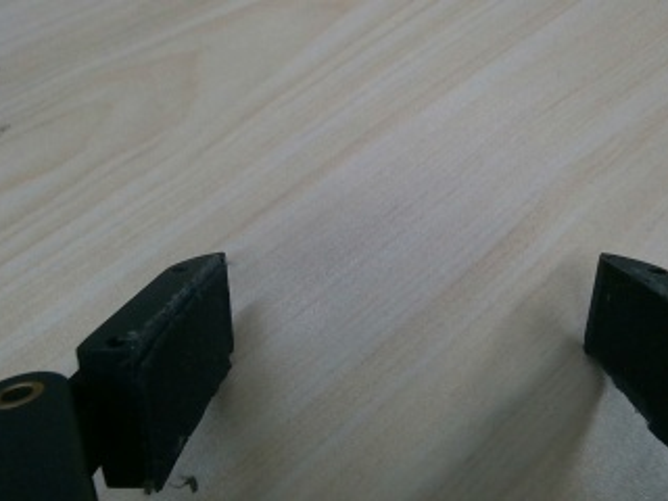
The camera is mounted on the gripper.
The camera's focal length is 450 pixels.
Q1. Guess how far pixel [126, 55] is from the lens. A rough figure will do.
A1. 15 cm

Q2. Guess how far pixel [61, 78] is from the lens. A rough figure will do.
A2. 15 cm

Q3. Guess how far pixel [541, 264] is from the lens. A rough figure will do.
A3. 11 cm

